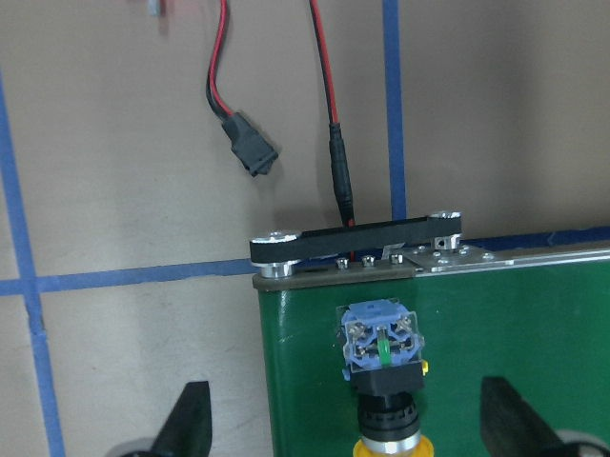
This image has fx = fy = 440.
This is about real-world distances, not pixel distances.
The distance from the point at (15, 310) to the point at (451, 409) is 26.8 centimeters.
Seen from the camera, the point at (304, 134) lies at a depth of 28.0 centimeters.
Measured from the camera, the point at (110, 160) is 27.2 centimeters away.
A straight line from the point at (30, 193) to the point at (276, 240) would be 16.6 centimeters long.
